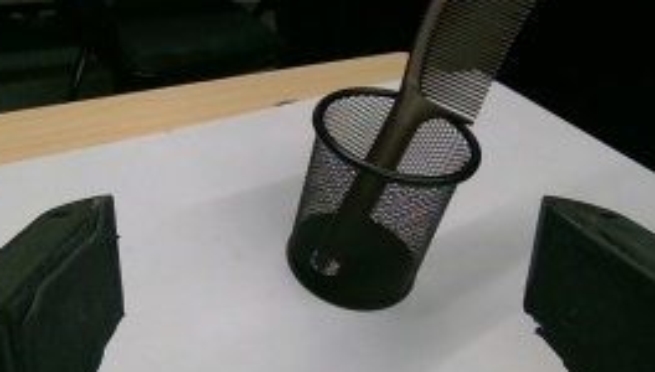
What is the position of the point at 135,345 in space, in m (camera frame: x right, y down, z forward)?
(-0.097, 0.081, 0.261)

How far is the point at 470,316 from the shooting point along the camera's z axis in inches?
13.03

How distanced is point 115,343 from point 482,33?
0.257 m

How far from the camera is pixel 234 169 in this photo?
0.398 m

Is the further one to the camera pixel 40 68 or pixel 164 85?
pixel 40 68

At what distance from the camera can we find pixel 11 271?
68 millimetres

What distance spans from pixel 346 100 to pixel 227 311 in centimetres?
13.7

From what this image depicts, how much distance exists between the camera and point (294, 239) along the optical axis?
32.4cm

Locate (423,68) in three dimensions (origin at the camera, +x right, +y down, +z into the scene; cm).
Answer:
(5.3, -6.6, 31.3)

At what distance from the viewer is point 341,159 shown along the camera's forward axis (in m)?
0.263

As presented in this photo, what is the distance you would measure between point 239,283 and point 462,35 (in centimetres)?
18.9

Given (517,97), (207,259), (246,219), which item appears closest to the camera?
(207,259)

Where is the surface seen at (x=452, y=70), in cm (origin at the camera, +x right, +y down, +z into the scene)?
(6.9, -6.4, 31.1)

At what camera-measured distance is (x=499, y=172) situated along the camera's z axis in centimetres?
47.8

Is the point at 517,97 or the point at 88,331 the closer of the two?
the point at 88,331

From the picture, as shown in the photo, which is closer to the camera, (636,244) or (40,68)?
(636,244)

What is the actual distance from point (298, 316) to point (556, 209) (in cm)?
22.2

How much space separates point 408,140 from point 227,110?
242 mm

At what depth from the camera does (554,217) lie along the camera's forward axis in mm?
97

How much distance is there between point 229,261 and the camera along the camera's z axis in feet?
1.059

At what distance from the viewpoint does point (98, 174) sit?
361mm

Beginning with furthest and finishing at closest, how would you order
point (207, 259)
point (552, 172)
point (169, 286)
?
point (552, 172)
point (207, 259)
point (169, 286)

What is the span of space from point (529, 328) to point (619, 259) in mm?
274
